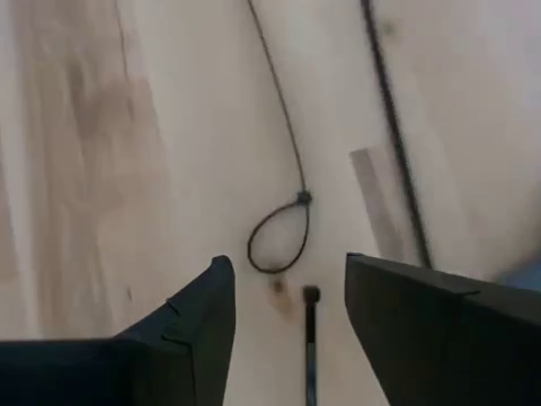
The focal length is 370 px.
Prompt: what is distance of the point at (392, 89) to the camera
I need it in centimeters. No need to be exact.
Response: 19 centimeters

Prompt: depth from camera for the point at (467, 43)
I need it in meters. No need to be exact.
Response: 0.19 meters

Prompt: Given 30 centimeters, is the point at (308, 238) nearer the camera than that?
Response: Yep

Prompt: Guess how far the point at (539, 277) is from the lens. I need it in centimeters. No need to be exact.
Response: 15 centimeters

